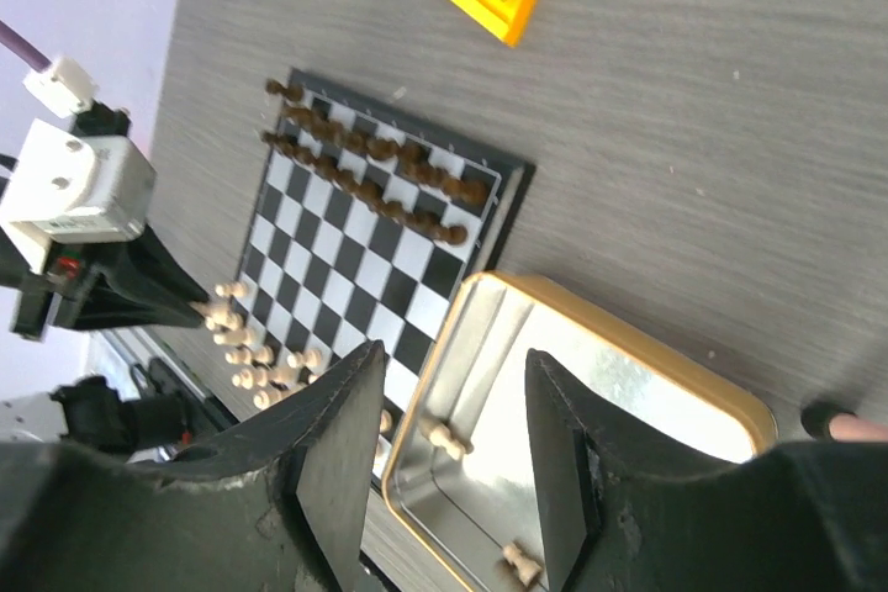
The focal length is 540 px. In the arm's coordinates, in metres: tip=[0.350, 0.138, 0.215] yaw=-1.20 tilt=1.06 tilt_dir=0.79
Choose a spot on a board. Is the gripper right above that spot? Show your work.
Board: pixel (352, 280)
Spot straight below the gripper: (641, 340)
Error right in the image ≈ -0.245 m
Error up in the image ≈ 0.044 m
Image right, in the arm's axes = (cos(yaw), sin(yaw)) = (cos(-1.20), sin(-1.20)) = (0.362, -0.932)
Image up, in the arm's axes = (-sin(yaw), cos(yaw)) = (0.932, 0.362)
Move = error right × image right + error up × image up = -0.245 × (0.362, -0.932) + 0.044 × (0.932, 0.362) = (-0.048, 0.244) m
Target = tip + move = (0.350, 0.138) + (-0.048, 0.244) = (0.302, 0.382) m
Length of the move = √((-0.048)² + 0.244²) = 0.249 m
Lined up (within 0.02 m)? 0.249 ≥ 0.02, so no
